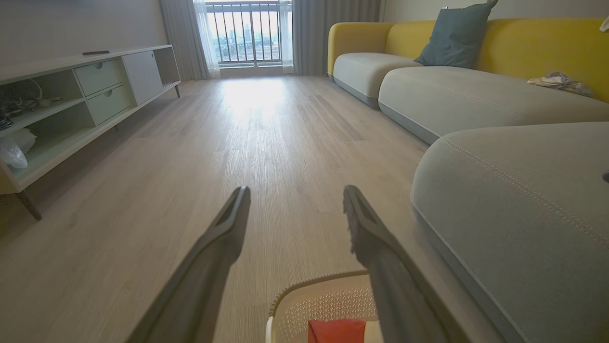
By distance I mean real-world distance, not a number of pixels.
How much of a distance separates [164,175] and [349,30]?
255.9 cm

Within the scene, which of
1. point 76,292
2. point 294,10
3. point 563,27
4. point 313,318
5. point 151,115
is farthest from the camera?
point 294,10

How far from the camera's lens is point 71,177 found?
3.709ft

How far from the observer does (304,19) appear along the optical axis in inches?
129.69

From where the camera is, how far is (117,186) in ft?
3.460

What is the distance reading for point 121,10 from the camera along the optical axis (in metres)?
1.995

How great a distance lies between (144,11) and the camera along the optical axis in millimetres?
2426

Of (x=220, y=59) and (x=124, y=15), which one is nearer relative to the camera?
(x=124, y=15)

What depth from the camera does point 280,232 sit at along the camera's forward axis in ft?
2.609

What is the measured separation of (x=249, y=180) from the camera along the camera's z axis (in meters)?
1.068

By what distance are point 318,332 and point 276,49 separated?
3850mm

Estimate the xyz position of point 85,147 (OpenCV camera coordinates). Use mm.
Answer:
(-1368, -148, 1428)

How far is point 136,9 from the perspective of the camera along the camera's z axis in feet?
7.454

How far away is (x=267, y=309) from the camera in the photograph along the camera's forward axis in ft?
1.900

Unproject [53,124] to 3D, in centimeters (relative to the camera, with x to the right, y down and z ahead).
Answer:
(-125.3, -23.4, 111.8)

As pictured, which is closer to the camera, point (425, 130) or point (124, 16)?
point (425, 130)

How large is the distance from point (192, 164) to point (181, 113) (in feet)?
3.303

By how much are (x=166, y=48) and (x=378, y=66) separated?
1.900 metres

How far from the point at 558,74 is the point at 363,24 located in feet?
6.959

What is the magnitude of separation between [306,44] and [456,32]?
2.337m

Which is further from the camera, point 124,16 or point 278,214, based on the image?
point 124,16

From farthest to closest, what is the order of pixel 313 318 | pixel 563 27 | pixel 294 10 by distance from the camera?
1. pixel 294 10
2. pixel 563 27
3. pixel 313 318

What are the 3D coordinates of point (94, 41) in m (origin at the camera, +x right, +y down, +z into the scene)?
(-1.539, -0.949, 1.632)
